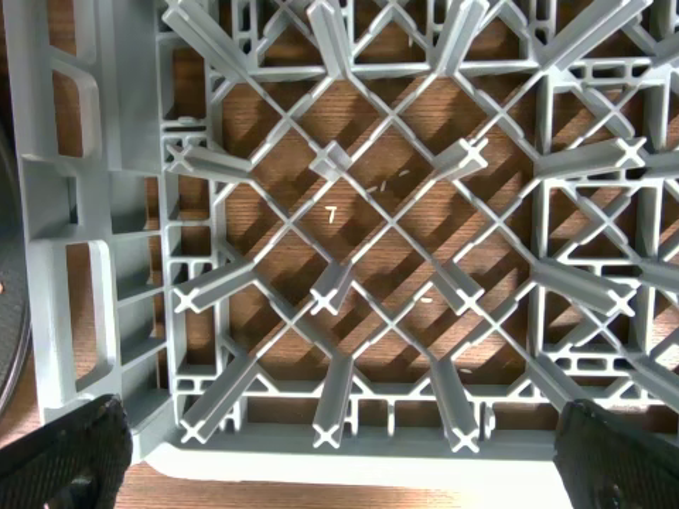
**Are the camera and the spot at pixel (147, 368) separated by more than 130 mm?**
Yes

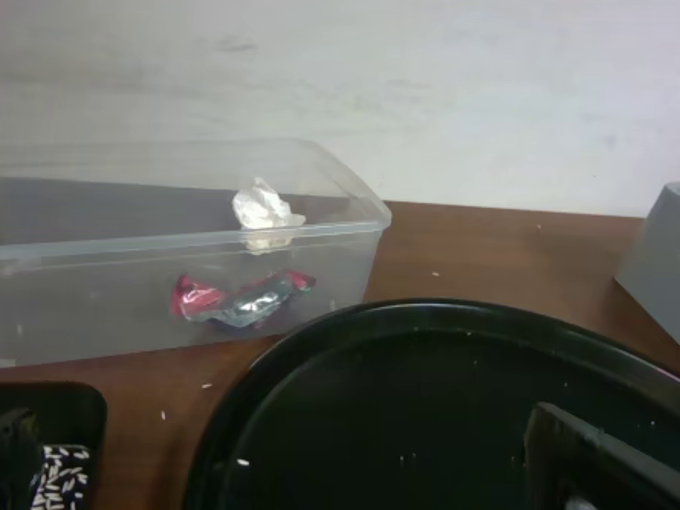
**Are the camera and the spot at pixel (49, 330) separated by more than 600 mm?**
No

